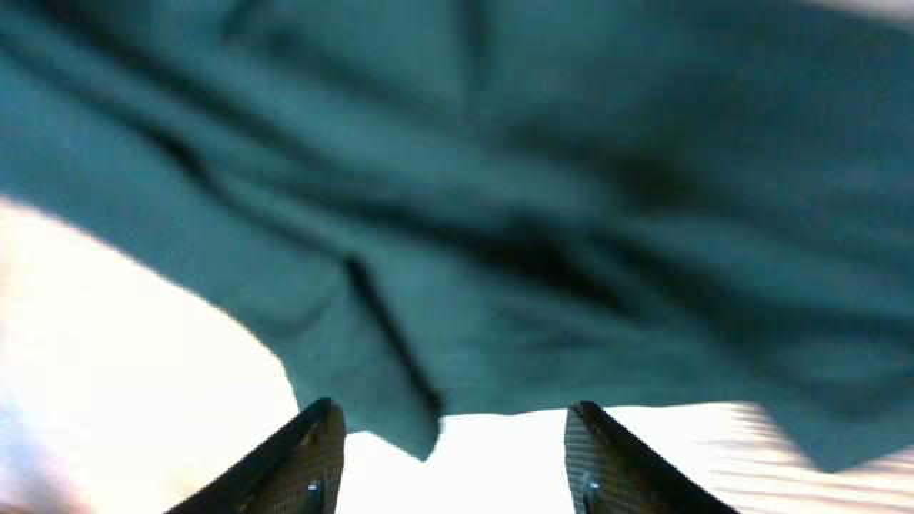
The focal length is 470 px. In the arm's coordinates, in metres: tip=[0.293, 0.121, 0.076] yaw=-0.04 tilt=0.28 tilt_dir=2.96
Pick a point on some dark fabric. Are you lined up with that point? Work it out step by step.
Dark fabric: pixel (524, 206)
Going straight down, the gripper lands at: (516, 266)
Offset right in the image ~ 0.001 m
Offset up in the image ~ 0.023 m
Image right, in the arm's axes = (cos(yaw), sin(yaw)) = (cos(-0.04), sin(-0.04)) = (0.999, -0.040)
Image up, in the arm's axes = (-sin(yaw), cos(yaw)) = (0.040, 0.999)
Move = offset right * image right + offset up * image up = 0.001 * (0.999, -0.040) + 0.023 * (0.040, 0.999) = (0.002, 0.023) m
Target = tip + move = (0.293, 0.121) + (0.002, 0.023) = (0.295, 0.144) m
Length of the move = sqrt(0.002**2 + 0.023**2) = 0.023 m
Lined up (within 0.02 m)? 0.023 >= 0.02, so no
